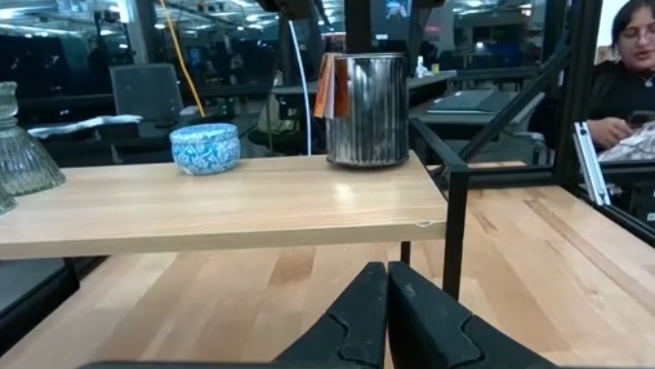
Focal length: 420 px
Q: Is the spot at [67, 227] at a shallower depth than the spot at [299, 111]?
1) No 2) Yes
A: 2)
Q: Give me the range from the camera to the spot at [433, 120].
1) 22.8 inches 2) 44.8 inches
A: 2)
Q: What distance is the spot at [39, 279] from the camera at?
1) 10.3 inches 2) 5.6 inches 3) 18.9 inches
A: 3)
Q: ok so the spot at [290, 310] and the spot at [495, 36], which one is further away from the camera in this shot
1) the spot at [290, 310] 2) the spot at [495, 36]
A: 2)
Q: How far does the spot at [546, 107] lie from the point of view of this shot?
1) 15.5 inches 2) 29.2 inches
A: 2)
